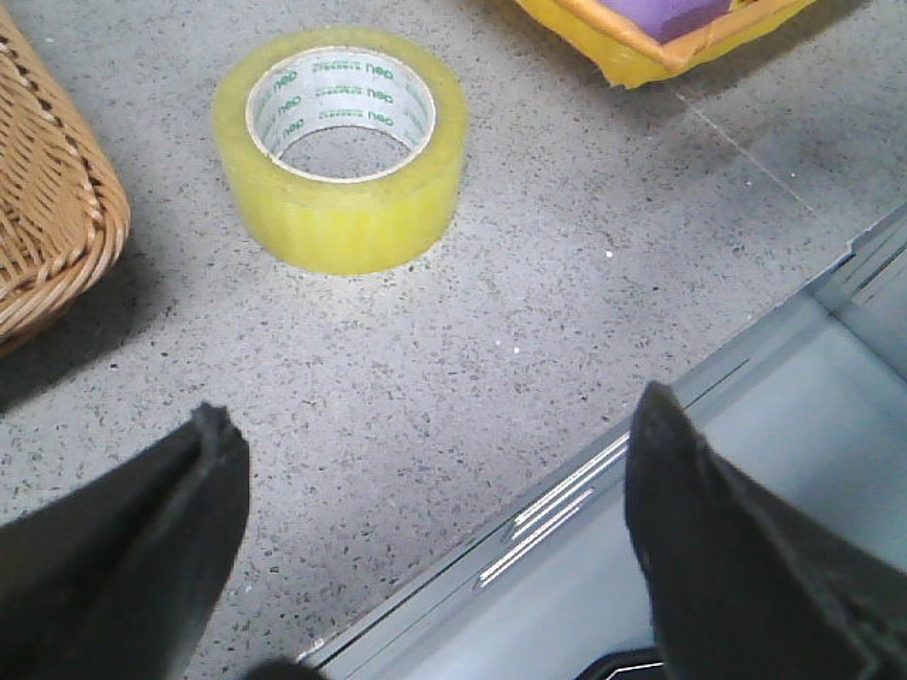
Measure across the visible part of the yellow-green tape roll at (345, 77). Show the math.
Real size: about 10.1 cm
Edge pixels: (220, 150), (462, 150)
Size in pixels = 462 - 220 = 242 px
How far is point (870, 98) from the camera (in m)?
0.405
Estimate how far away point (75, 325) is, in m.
0.294
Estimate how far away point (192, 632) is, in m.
0.091
